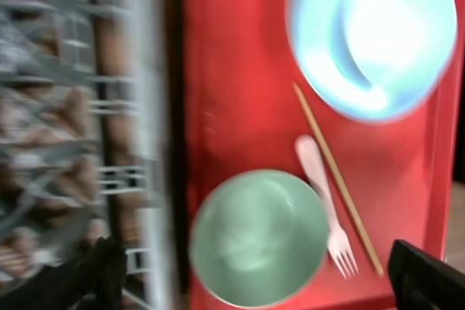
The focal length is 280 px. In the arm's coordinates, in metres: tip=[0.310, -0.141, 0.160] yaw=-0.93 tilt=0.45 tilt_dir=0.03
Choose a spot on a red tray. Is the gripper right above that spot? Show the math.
Red tray: pixel (245, 124)
Going straight down, the gripper lands at: (206, 176)
Offset right in the image ~ 0.037 m
Offset up in the image ~ 0.047 m
Image right, in the arm's axes = (cos(yaw), sin(yaw)) = (cos(-0.93), sin(-0.93)) = (0.598, -0.802)
Image up, in the arm's axes = (-sin(yaw), cos(yaw)) = (0.802, 0.598)
Move = offset right * image right + offset up * image up = 0.037 * (0.598, -0.802) + 0.047 * (0.802, 0.598) = (0.060, -0.002) m
Goal = tip + move = (0.310, -0.141) + (0.060, -0.002) = (0.370, -0.143) m
Length of the move = sqrt(0.060**2 + (-0.002)**2) = 0.060 m
Lined up (within 0.02 m)? 0.060 >= 0.02, so no
